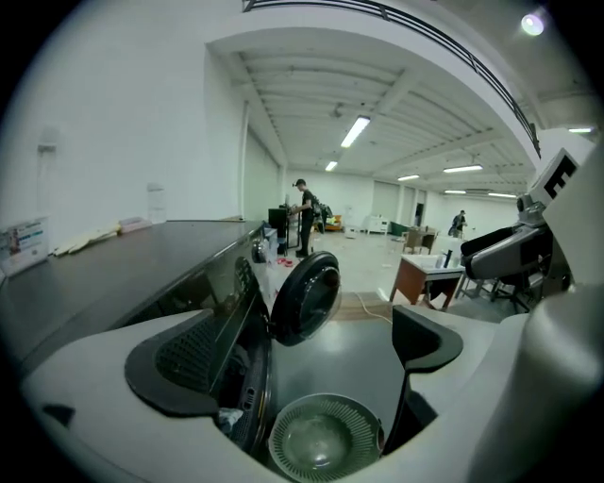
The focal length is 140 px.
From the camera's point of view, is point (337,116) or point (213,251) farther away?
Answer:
point (337,116)
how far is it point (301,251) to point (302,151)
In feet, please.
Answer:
10.5
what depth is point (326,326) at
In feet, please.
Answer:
3.3
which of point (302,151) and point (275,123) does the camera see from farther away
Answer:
point (302,151)
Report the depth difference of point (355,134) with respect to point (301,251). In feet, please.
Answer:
-3.3
